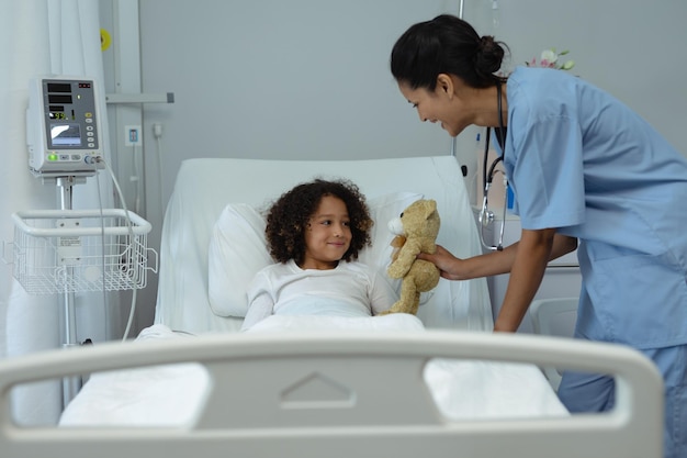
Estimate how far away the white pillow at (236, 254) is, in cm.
248.8
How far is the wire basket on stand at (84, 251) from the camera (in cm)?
210.7
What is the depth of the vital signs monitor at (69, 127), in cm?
207.8
